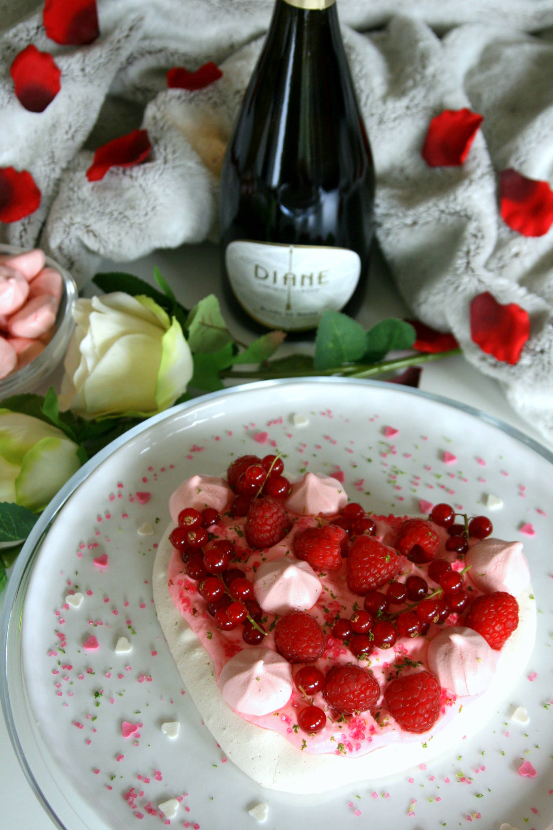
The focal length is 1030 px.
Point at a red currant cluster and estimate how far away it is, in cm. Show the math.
Pixel: (217, 575)
Opposite edges: (181, 510), (255, 643)
Size in the image = sqrt((255 - 181)^2 + (643 - 510)^2) = 152 px
Real size: about 6.1 cm
Depth = focal length * real size / size in the image = 1030 * 6.1 / 152 = 41.3 cm
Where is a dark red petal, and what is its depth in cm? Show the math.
Pixel: (498, 327)
Opposite edges: (476, 296), (520, 355)
Size in the image = sqrt((520 - 476)^2 + (355 - 296)^2) = 74 px
Real size: about 3.6 cm
Depth = focal length * real size / size in the image = 1030 * 3.6 / 74 = 50.1 cm
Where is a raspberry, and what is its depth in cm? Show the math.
Pixel: (414, 700)
Opposite edges: (413, 674), (415, 731)
Size in the image = sqrt((415 - 413)^2 + (731 - 674)^2) = 57 px
Real size: about 2.1 cm
Depth = focal length * real size / size in the image = 1030 * 2.1 / 57 = 37.9 cm
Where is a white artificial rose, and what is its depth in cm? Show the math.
Pixel: (124, 358)
Opposite edges: (60, 398), (181, 328)
Size in the image = sqrt((181 - 60)^2 + (398 - 328)^2) = 140 px
Real size: about 6.4 cm
Depth = focal length * real size / size in the image = 1030 * 6.4 / 140 = 47.1 cm
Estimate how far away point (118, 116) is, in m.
0.575
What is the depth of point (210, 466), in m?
0.466
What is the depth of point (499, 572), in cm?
41.8
